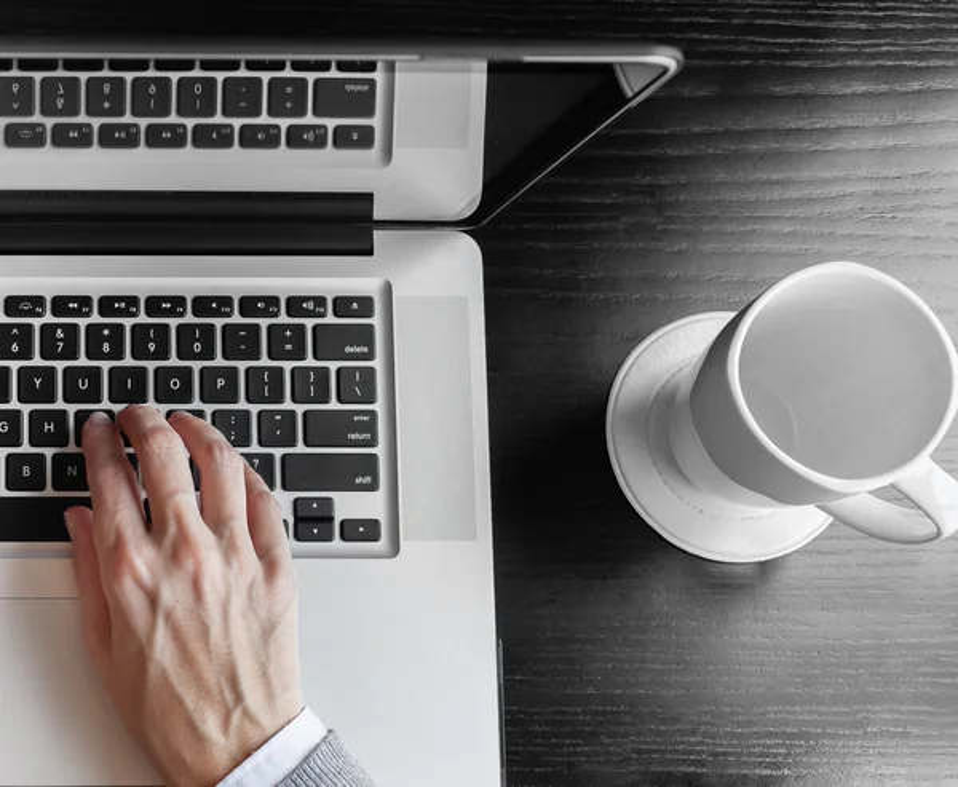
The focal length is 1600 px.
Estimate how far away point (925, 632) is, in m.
0.711
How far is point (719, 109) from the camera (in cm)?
74.3
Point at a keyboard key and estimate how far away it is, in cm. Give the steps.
Position in the image: (329, 473)
Edges: (283, 471), (377, 473)
Size in the image = √((377 − 283)² + (473 − 471)²) = 94 px
Actual size ≈ 4.0 cm
Depth = focal length × actual size ÷ size in the image = 1600 × 4.0 ÷ 94 = 68.1 cm
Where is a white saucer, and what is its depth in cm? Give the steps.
Position in the image: (663, 471)
Edges: (631, 353), (746, 561)
Size in the image = √((746 − 631)² + (561 − 353)²) = 238 px
Actual size ≈ 10.4 cm
Depth = focal length × actual size ÷ size in the image = 1600 × 10.4 ÷ 238 = 69.9 cm
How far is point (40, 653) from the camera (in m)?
0.674
